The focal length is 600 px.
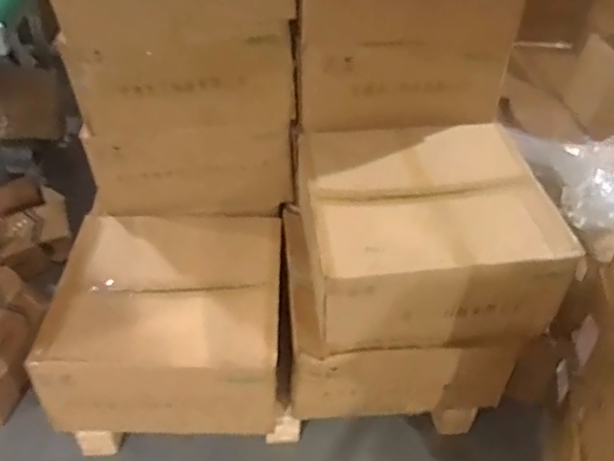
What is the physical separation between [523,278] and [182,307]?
781 mm

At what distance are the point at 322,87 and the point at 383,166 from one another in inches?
10.05

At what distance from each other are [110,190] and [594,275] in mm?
1295

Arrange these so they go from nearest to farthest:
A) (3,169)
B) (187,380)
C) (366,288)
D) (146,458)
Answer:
(366,288), (187,380), (146,458), (3,169)

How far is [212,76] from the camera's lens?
4.840ft

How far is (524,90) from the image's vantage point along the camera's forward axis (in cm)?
230.0

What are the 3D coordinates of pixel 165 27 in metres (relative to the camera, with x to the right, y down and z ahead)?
(-0.327, -0.467, 1.377)

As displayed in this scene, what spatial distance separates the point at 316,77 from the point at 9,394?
1178 millimetres

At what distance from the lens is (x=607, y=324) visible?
1388mm

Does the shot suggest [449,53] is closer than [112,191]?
Yes

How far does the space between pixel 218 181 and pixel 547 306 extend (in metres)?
0.911

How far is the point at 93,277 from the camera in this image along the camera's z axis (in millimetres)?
1621

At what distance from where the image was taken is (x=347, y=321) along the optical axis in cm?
132.6

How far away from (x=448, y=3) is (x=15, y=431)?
1567 mm

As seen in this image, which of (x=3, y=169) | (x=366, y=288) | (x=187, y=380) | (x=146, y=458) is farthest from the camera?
(x=3, y=169)

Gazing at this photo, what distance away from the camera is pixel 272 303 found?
1.438 metres

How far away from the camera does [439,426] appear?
5.372ft

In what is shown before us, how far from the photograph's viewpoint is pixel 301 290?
1571mm

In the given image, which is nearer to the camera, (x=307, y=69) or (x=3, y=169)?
(x=307, y=69)

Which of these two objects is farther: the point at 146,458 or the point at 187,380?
the point at 146,458

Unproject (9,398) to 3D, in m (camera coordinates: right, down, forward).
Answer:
(-0.807, 0.455, 1.620)

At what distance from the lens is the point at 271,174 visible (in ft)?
5.479

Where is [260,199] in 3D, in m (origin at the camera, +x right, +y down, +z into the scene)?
(-0.135, -0.088, 1.719)
